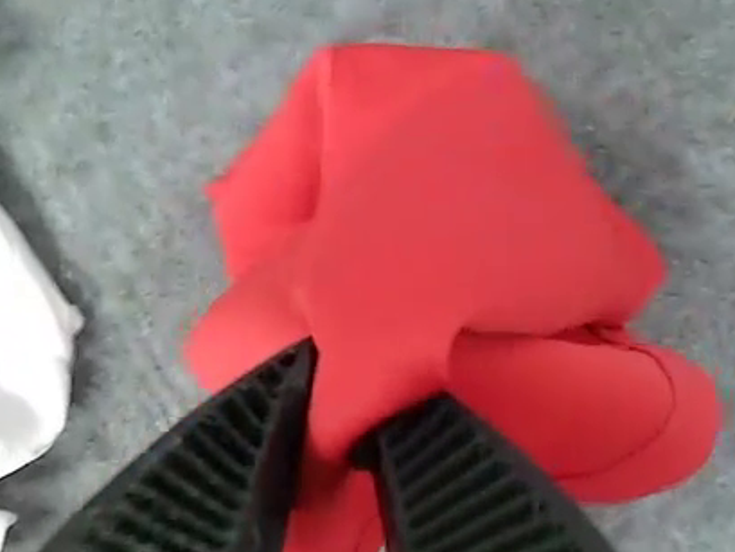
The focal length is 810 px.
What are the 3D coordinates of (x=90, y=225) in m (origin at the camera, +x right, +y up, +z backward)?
(-0.103, 0.019, -0.303)

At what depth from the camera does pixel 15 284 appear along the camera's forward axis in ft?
0.986

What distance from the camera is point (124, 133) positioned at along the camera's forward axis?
0.996 feet

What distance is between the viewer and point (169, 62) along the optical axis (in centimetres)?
30.4

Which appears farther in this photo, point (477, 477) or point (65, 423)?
point (65, 423)

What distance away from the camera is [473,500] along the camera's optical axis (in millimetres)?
99

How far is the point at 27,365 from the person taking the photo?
299mm

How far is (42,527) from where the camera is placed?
0.302 m

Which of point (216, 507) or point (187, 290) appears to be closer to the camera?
point (216, 507)

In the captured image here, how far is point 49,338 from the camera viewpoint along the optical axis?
300mm

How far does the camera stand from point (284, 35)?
0.305 m

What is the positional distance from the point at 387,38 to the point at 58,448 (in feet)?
0.640

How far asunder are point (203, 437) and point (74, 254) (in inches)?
8.40

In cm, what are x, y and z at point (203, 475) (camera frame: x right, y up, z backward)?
(-2.1, -2.5, -10.3)

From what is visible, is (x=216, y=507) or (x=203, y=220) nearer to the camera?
(x=216, y=507)

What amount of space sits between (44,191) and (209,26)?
0.087 metres

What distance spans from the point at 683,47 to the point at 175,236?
203 mm

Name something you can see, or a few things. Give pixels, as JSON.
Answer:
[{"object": "red shirt", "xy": [423, 216]}]
